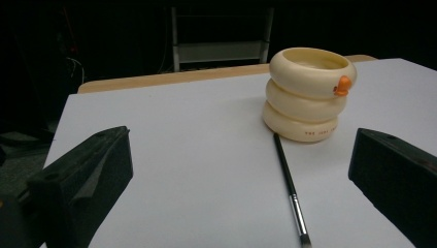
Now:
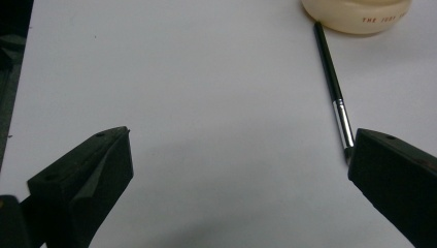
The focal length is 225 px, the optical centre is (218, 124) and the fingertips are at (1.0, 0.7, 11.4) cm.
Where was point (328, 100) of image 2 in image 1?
[285, 194]
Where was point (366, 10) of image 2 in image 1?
[307, 127]
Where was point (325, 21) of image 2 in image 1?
[280, 132]
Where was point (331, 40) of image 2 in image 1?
[286, 146]
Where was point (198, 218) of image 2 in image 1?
out of view
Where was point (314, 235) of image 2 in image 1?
out of view
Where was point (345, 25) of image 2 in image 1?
[295, 136]
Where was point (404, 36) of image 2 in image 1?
[336, 144]
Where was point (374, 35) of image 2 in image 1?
[318, 142]
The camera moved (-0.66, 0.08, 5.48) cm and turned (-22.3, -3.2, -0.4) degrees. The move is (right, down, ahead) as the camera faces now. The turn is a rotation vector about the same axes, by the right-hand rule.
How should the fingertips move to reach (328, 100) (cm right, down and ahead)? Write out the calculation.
In image 1: (285, 194)
Lens distortion: small
Without the rotation = (285, 194) rotated by (22.3, 3.2, 0.4) degrees = (296, 105)
Parallax in x = 296 − 328 = -32 px
Pixels from centre = 296 − 218 = 78 px
Depth = (focal length × move right − pixels from centre × move ahead) / parallax = (225 × (-0.66) − 78 × 5.48) / (-32) = (-148.5 − 427.44) / (-32) = -575.94 / (-32) = 18.0 cm
Right of the camera = (x − centre x) × depth / focal length = (328 − 218) × 18.0 / 225 = 8.8 cm
Down from the camera = (y − centre y) × depth / focal length = (100 − 124) × 18.0 / 225 = -1.9 cm
Offset = (right, down, depth) − fingertips = (8.8, -1.9, 18.0) − (1.0, 0.7, 11.4) = (7.8, -2.6, 6.6) cm
If I closed now, would that point be between the fingertips? no
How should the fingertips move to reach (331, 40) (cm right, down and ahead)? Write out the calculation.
In image 1: (286, 146)
Lens distortion: small
Without the rotation = (286, 146) rotated by (22.3, 3.2, 0.4) degrees = (303, 57)
Parallax in x = 303 − 331 = -28 px
Pixels from centre = 303 − 218 = 85 px
Depth = (focal length × move right − pixels from centre × move ahead) / parallax = (225 × (-0.66) − 85 × 5.48) / (-28) = (-148.5 − 465.8) / (-28) = -614.3 / (-28) = 21.9 cm
Right of the camera = (x − centre x) × depth / focal length = (331 − 218) × 21.9 / 225 = 11.0 cm
Down from the camera = (y − centre y) × depth / focal length = (40 − 124) × 21.9 / 225 = -8.2 cm
Offset = (right, down, depth) − fingertips = (11.0, -8.2, 21.9) − (1.0, 0.7, 11.4) = (10.0, -8.9, 10.5) cm
If I closed now, would that point be between the fingertips? no
